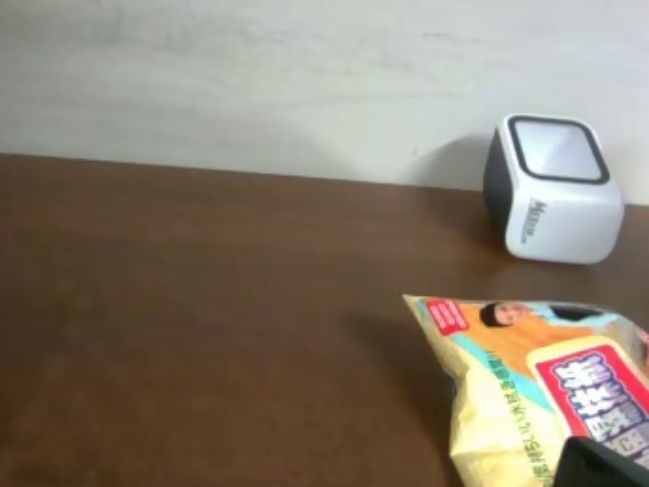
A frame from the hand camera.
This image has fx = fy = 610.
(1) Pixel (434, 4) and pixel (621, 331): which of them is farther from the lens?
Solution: pixel (434, 4)
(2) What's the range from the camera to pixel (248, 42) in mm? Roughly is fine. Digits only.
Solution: 577
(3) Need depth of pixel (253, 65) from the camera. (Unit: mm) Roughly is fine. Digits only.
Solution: 587
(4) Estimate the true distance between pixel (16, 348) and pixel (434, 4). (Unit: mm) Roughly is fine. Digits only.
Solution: 455
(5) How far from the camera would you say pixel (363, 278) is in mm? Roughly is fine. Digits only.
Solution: 477
